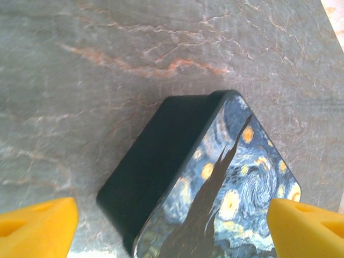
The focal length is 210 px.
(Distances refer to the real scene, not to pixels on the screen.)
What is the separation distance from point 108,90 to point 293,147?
34.6 cm

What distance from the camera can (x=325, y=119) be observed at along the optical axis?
1.473 feet

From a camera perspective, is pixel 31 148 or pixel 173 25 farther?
pixel 173 25

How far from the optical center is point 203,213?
142mm

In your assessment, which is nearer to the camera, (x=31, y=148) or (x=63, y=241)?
(x=63, y=241)

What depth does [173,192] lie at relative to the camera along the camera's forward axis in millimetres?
125

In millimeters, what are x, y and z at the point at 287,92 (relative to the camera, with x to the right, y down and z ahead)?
(192, -60, 342)

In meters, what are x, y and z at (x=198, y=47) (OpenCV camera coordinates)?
(0.031, -0.086, 0.222)

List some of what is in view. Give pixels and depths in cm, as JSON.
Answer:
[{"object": "tin", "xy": [161, 161], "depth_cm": 14.4}]

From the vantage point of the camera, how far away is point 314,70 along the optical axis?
394mm

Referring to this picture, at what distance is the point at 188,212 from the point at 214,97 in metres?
0.08

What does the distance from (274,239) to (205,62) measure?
18.5cm

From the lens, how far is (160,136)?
166mm

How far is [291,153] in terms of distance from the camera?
37.1cm

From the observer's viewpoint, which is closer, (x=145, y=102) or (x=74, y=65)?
(x=74, y=65)

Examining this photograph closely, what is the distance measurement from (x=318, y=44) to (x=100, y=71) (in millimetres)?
424

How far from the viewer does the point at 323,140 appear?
1.499ft

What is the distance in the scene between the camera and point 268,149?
181mm
